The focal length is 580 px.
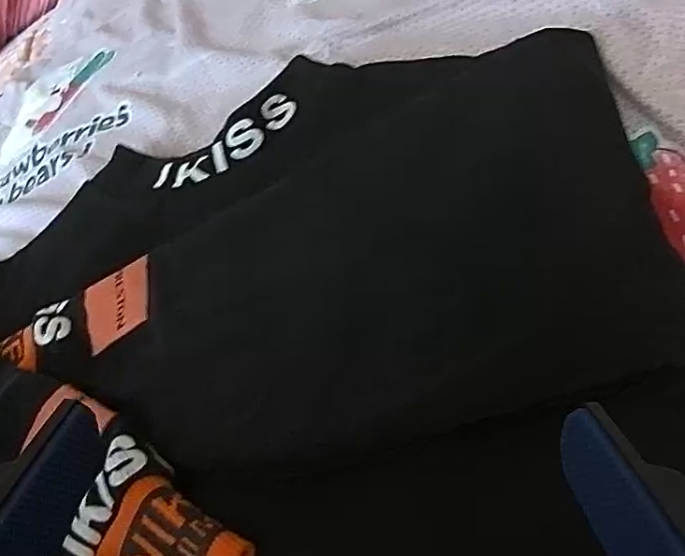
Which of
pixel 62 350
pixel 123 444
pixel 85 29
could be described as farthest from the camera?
pixel 85 29

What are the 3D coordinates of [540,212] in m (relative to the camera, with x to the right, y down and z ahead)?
(0.069, -0.022, 0.192)

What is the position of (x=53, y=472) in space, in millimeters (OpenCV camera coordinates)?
(-51, 35, 89)

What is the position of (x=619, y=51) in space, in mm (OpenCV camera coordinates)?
(130, -103, 229)

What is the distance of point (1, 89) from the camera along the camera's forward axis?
0.586 meters

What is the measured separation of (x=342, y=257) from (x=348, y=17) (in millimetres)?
199

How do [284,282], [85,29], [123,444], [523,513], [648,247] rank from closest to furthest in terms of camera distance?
[523,513]
[648,247]
[123,444]
[284,282]
[85,29]

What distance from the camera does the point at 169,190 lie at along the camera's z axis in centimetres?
30.7

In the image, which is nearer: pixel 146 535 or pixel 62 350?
pixel 146 535

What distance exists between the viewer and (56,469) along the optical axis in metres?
0.090

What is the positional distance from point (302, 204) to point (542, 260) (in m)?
0.112

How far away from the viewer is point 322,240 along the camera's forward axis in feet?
0.770

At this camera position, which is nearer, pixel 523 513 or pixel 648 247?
pixel 523 513

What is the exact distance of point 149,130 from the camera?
1.223 ft

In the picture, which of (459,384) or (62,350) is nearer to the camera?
(459,384)

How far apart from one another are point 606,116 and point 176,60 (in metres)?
0.326

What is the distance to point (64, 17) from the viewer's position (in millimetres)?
657

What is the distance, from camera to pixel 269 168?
0.919 feet

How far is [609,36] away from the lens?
23.6cm

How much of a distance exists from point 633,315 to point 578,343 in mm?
19

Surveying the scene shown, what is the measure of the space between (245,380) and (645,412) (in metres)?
0.136

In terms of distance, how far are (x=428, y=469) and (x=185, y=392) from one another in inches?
3.95

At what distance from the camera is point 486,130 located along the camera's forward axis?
8.78 inches
